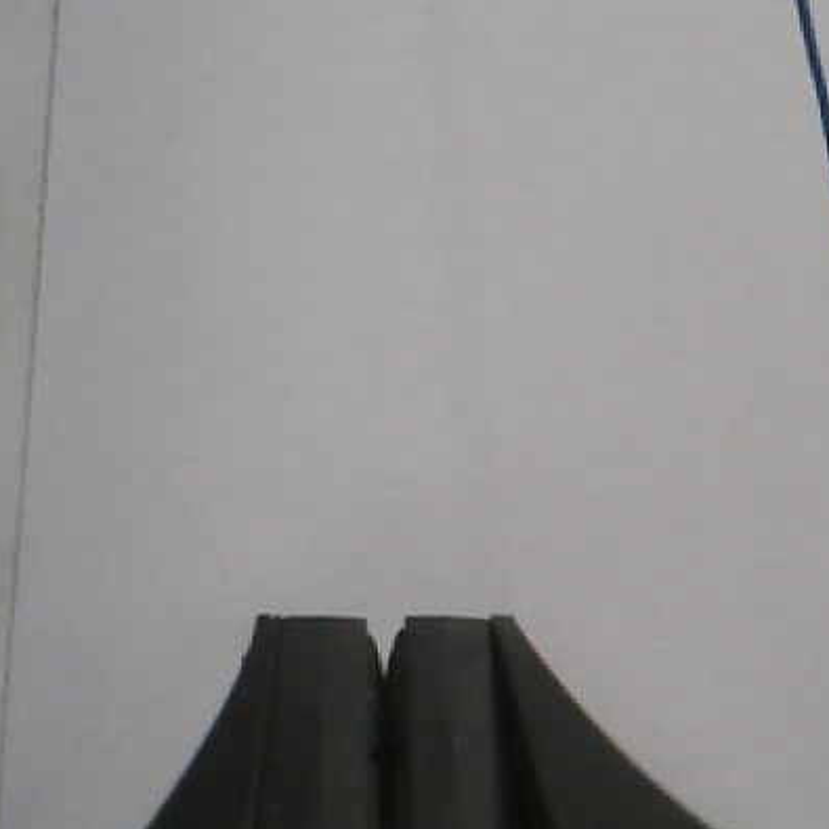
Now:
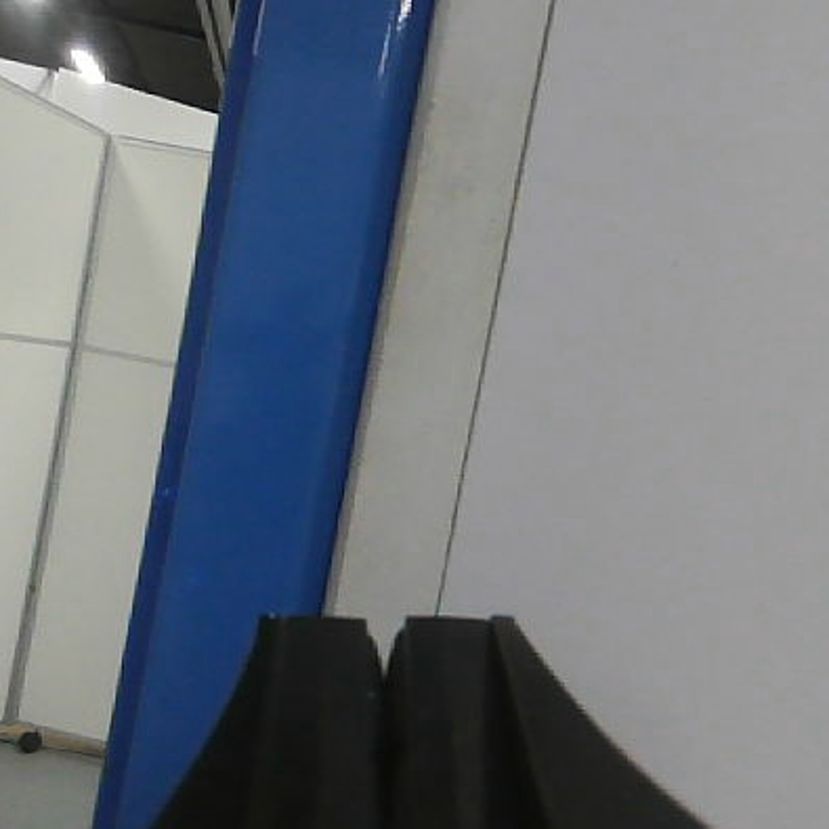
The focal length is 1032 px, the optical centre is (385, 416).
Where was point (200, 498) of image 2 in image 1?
out of view
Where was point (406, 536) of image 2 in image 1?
out of view
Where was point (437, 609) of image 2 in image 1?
[27, 503]
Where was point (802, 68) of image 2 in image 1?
[246, 95]
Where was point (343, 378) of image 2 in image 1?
out of view
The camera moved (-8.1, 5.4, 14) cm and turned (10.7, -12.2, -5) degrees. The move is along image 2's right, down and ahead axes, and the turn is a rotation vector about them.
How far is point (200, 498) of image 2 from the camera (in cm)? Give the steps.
Match in image 1: out of view, so can't triangulate
Depth by eye ≈ 32.6 cm
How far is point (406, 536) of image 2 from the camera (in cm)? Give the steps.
Match in image 1: out of view, so can't triangulate
Depth by eye ≈ 32.3 cm
